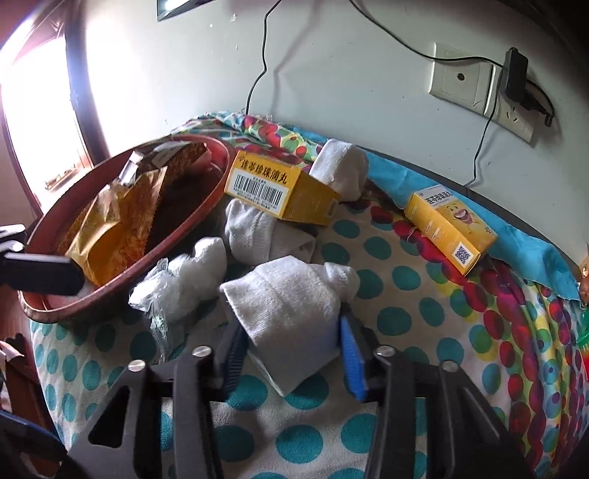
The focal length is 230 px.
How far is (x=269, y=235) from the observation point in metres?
0.143

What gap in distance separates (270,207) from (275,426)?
0.121m

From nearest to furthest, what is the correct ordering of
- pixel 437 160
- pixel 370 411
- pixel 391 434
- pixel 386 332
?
pixel 391 434 → pixel 370 411 → pixel 386 332 → pixel 437 160

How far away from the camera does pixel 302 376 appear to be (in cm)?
10.1

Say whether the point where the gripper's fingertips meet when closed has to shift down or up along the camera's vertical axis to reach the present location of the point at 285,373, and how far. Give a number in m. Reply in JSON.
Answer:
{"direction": "down", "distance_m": 0.022}

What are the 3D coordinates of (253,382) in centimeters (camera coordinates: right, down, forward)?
(-2.2, 7.3, 10.9)

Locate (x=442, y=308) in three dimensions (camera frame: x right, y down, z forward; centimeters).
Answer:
(11.0, 4.3, 13.7)

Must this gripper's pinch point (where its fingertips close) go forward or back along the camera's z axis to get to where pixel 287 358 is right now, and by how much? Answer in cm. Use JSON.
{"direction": "back", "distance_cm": 3.4}

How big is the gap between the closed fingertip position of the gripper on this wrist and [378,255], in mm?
85

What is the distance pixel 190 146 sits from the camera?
20.9 cm

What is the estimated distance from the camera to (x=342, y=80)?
27.6cm

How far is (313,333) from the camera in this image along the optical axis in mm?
98

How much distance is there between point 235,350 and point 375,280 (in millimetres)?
113

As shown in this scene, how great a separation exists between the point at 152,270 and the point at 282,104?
1.255 ft

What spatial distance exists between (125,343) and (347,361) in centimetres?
14.8

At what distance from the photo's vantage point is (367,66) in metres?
0.240

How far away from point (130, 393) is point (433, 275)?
0.200 meters

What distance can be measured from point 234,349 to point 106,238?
0.163 meters

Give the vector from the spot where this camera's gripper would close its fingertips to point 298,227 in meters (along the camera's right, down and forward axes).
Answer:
(0.002, -0.053, 0.031)

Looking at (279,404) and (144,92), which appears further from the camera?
(144,92)

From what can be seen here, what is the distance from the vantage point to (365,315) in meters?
0.138

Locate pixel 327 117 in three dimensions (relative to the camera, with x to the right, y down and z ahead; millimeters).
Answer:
(57, -225, 336)

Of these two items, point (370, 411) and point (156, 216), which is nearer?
point (370, 411)

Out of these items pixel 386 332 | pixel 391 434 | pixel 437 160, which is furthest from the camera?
pixel 437 160

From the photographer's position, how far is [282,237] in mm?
147

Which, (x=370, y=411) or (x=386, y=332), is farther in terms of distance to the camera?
(x=386, y=332)

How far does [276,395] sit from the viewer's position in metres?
0.104
